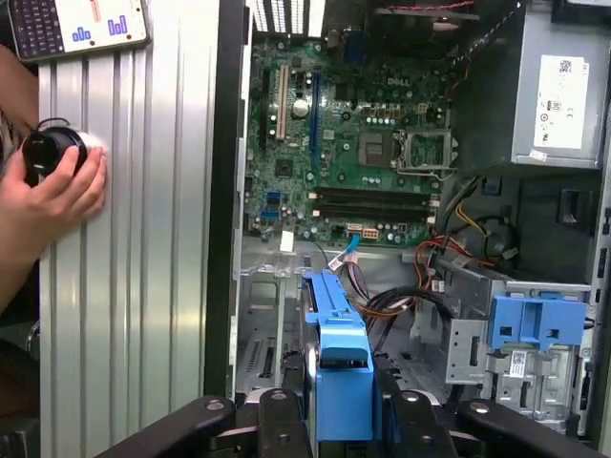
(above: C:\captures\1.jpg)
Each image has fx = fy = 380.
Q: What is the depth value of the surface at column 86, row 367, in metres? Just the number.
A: 0.497
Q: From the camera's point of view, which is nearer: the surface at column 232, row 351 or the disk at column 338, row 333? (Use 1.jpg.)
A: disk at column 338, row 333
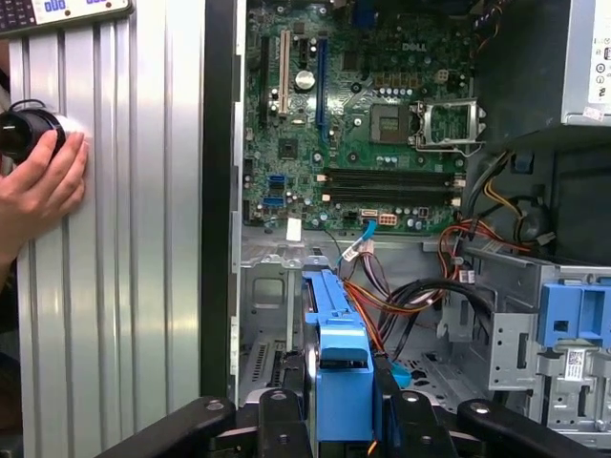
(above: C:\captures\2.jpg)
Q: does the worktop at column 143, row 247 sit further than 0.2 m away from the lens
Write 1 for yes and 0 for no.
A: 1
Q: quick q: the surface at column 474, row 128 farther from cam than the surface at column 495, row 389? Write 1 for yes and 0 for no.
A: 1
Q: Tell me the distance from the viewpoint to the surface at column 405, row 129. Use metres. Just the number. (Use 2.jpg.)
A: 0.409
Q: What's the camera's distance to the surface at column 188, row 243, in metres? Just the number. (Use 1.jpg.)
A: 0.486
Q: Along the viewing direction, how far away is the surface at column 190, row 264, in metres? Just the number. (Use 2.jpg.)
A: 0.435
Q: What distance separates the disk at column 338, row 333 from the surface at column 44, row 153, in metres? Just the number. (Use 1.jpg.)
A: 0.441
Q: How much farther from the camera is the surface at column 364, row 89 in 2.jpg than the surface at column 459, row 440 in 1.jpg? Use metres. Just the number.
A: 0.304
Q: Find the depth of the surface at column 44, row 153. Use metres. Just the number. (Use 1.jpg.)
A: 0.429
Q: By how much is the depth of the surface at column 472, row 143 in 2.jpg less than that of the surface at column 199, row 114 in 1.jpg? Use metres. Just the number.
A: 0.081
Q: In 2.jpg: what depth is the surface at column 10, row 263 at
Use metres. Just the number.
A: 0.435
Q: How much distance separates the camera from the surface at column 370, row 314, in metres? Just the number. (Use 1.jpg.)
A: 0.424
